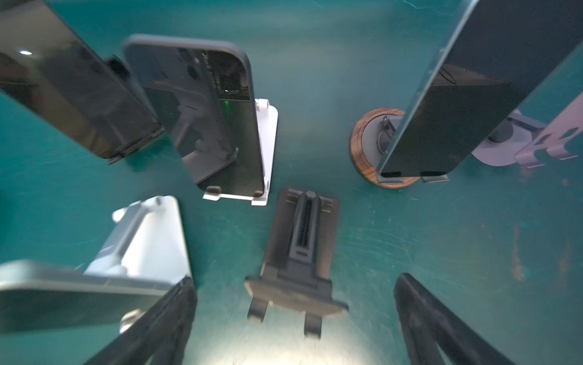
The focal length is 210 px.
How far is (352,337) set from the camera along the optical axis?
21.7cm

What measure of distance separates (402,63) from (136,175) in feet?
1.200

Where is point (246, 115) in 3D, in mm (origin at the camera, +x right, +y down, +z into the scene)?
(-31, -43, 138)

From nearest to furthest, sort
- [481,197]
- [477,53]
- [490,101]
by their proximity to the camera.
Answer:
[477,53] < [490,101] < [481,197]

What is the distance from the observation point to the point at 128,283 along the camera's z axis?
13.8cm

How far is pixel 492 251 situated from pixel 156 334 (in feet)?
1.002

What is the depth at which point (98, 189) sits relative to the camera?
0.247m

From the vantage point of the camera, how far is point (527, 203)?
0.237m

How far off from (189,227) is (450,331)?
0.779 feet

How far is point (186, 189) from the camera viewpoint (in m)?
0.246

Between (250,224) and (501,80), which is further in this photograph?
(250,224)

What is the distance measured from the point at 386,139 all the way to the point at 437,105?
0.108 metres

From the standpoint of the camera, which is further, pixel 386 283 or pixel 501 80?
pixel 386 283

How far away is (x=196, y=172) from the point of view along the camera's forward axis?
0.642 ft

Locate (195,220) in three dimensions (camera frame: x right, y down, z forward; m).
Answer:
(-0.109, 0.040, 0.239)

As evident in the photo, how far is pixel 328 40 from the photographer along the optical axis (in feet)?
0.919

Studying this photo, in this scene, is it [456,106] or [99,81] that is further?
[99,81]

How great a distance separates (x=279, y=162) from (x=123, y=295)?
6.75 inches

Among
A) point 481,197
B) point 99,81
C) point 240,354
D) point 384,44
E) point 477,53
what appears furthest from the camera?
point 384,44

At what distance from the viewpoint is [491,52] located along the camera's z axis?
0.346 ft

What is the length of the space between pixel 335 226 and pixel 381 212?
56 millimetres

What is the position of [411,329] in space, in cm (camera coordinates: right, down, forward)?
(4.9, 5.6, 8.9)

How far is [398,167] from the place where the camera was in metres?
0.188
